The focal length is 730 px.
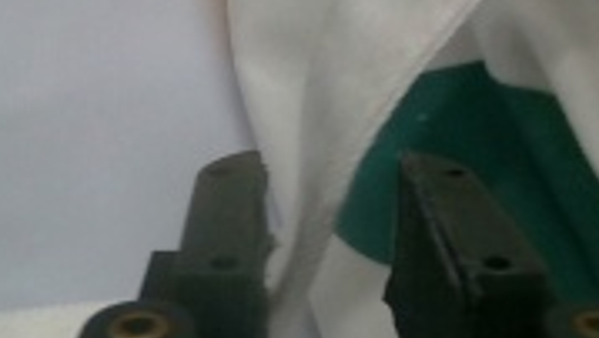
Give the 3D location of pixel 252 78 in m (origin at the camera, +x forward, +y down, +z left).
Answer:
(0.206, -0.026, 0.014)

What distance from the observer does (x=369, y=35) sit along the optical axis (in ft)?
0.328

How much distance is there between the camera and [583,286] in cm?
16.7

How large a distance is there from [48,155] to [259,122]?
0.058 meters

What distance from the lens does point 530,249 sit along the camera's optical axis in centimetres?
8.1

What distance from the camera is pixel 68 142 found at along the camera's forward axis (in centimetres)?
19.1

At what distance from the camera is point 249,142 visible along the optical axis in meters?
0.211

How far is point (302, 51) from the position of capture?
197mm

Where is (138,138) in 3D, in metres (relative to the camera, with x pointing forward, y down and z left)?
(0.199, -0.008, 0.045)

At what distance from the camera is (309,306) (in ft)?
0.622

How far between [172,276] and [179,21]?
0.512 feet

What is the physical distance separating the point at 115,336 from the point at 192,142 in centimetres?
13.8

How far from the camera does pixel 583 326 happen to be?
71mm

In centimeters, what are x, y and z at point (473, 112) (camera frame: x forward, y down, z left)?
(17.3, -1.3, -4.1)

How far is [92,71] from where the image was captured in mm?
203
